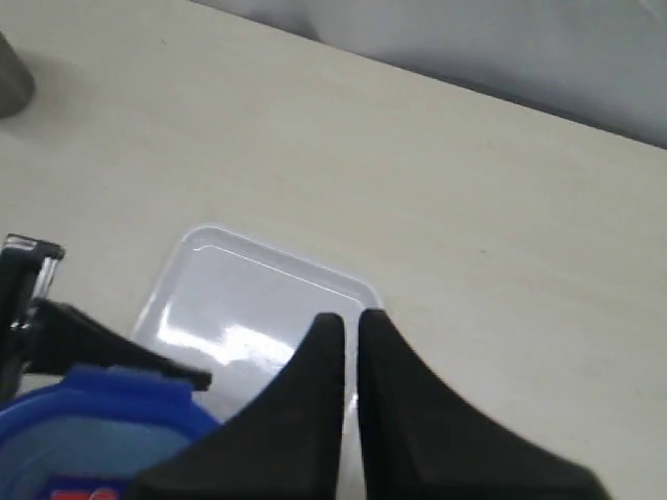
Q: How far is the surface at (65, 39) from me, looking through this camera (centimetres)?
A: 55.1 cm.
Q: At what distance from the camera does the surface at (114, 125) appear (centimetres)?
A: 51.6 cm.
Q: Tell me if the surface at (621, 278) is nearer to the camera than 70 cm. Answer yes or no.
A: Yes.
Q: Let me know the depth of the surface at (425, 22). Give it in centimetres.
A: 49.3 cm.
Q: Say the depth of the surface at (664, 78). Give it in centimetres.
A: 45.9 cm.
